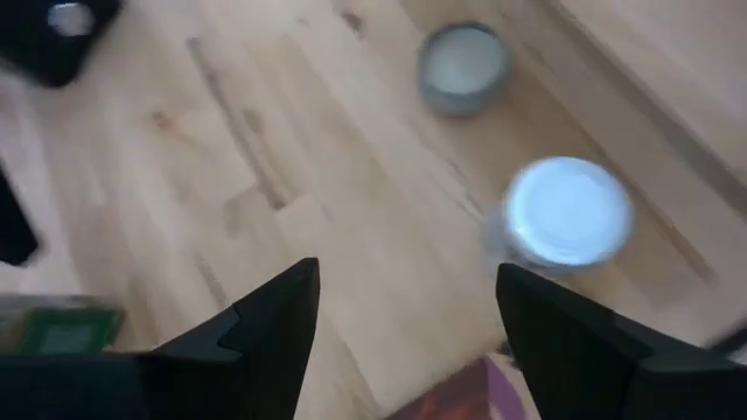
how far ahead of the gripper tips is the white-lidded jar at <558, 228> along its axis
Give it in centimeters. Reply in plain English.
The approach-axis offset between the TCP and the white-lidded jar at <558, 228> is 4.0 cm.

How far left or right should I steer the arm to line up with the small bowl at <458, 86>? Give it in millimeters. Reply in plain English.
The arm's lateral step to align the jaws with the small bowl at <458, 86> is 44 mm to the right.

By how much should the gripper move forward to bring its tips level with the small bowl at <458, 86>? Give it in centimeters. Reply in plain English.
In the gripper's forward direction, the gap from the tips to the small bowl at <458, 86> measures 16.9 cm.

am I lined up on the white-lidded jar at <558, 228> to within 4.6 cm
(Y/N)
N.

